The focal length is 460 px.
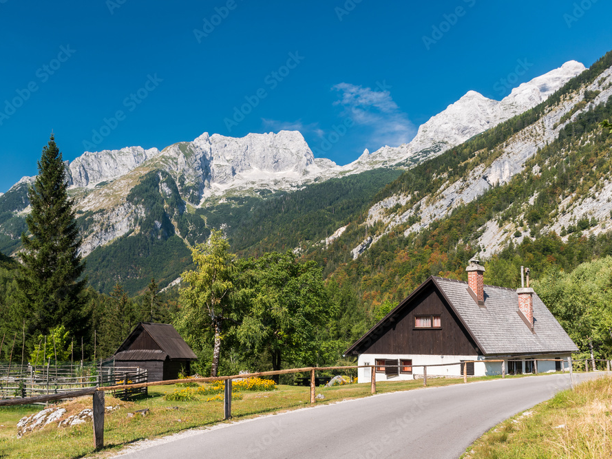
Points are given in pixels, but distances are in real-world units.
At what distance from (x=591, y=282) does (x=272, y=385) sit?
60.1m

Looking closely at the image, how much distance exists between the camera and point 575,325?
5689cm

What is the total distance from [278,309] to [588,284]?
44.9m

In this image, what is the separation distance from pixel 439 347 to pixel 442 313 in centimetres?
254

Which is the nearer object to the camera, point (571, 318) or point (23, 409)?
point (23, 409)

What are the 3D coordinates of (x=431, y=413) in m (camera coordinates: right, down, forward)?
(3.63, 5.33, 13.42)

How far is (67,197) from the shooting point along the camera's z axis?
2135 inches

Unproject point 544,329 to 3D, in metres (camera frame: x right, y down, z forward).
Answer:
(21.56, 9.05, 42.14)

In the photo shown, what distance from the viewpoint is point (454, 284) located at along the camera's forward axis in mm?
37938

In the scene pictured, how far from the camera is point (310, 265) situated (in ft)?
163

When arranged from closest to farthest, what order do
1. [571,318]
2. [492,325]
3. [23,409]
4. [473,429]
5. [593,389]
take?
[473,429]
[593,389]
[23,409]
[492,325]
[571,318]

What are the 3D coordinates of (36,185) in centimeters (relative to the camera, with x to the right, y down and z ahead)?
(-3008, -489, 5159)

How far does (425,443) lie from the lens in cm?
961

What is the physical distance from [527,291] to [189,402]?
32.9m

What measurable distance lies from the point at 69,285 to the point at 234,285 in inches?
772

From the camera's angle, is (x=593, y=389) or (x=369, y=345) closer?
(x=593, y=389)

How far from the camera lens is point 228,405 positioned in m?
12.5

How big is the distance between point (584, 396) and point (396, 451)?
7142 millimetres

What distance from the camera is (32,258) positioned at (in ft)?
156

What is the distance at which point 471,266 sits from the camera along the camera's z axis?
3951 cm

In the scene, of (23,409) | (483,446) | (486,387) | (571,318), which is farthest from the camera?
(571,318)

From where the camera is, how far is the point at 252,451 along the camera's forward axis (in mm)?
8712

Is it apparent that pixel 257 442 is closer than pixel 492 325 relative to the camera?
Yes
